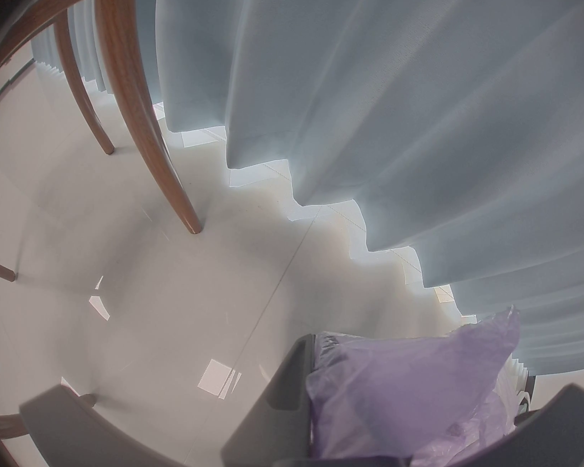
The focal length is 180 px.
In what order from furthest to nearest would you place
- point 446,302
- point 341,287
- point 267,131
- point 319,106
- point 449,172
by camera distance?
point 446,302
point 341,287
point 267,131
point 319,106
point 449,172

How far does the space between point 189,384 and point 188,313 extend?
0.426ft

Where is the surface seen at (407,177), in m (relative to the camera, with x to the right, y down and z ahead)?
(0.206, -0.103, 0.286)

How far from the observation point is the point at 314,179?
0.311 metres

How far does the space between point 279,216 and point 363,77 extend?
30.0 centimetres

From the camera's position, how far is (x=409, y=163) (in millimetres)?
276

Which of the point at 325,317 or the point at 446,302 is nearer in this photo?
the point at 325,317

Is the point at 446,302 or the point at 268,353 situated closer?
the point at 268,353

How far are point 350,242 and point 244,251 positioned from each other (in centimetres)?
24.6

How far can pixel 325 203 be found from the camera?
0.392 metres

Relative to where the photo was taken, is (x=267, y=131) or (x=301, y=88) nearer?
(x=301, y=88)

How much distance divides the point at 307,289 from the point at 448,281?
0.356 metres

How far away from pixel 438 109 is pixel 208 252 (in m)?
0.438

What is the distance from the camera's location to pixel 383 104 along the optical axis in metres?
0.167

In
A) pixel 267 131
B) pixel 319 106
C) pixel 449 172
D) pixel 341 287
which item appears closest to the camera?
pixel 449 172

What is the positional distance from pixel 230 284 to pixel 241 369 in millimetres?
157

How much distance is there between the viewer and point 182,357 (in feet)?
0.843

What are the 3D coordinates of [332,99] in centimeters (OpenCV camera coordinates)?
(5.3, -18.9, 22.2)

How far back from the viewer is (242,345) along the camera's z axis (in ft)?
0.965

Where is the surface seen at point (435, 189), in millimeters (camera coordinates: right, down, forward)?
(226, -74, 238)

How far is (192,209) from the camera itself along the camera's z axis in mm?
282

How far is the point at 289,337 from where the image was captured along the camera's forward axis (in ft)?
1.052

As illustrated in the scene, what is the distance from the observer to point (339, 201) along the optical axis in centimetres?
40.7
